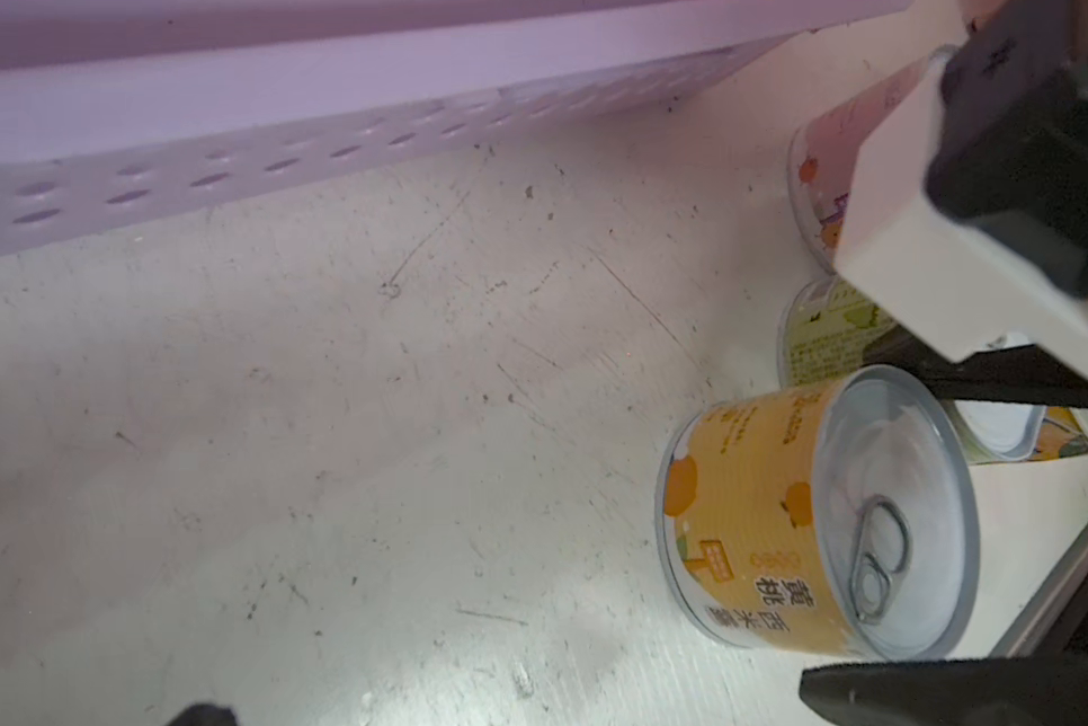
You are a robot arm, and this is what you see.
The real-world length of the yellow can near x=816, y=506 comes to approximately 0.094 metres.
Depth-wise, of the yellow can near x=816, y=506 and the pink-labelled can near x=823, y=149, the nearer is the yellow can.
